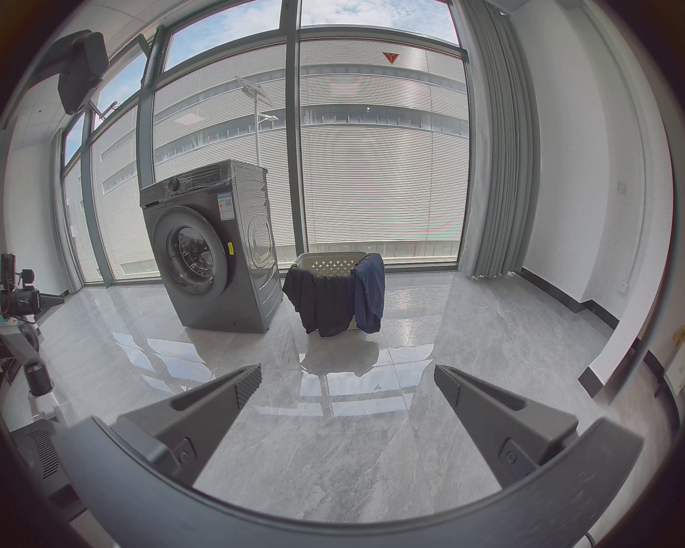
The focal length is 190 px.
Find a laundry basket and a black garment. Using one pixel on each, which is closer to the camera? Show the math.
Laundry basket: at (329, 263), depth ≈ 104.6 cm
Black garment: at (319, 299), depth ≈ 81.0 cm
Comparison: 81.0 < 104.6
Closer to the camera: black garment
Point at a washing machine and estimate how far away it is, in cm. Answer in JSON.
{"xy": [208, 223], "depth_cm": 62.1}
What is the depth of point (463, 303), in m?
1.116
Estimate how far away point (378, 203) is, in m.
1.439
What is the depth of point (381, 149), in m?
1.257
